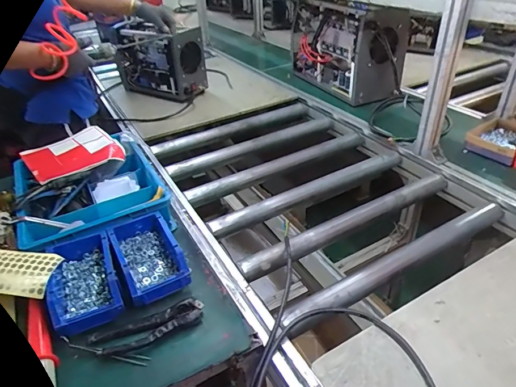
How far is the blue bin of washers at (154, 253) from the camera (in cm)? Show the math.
Opposite edges: (136, 218), (166, 296)
Actual size parallel to the image plane ~ 15.1 cm
Apparent size = sqrt((166 - 136)**2 + (296 - 218)**2) = 84 px
Focal length ~ 380 px
Distance = focal length * actual size / apparent size = 380 * 15.1 / 84 = 68.3 cm
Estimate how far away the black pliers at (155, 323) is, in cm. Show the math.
Opposite edges: (97, 352), (202, 311)
Actual size parallel to the image plane ~ 17.5 cm
Apparent size = sqrt((202 - 97)**2 + (352 - 311)**2) = 113 px
Distance = focal length * actual size / apparent size = 380 * 17.5 / 113 = 58.8 cm
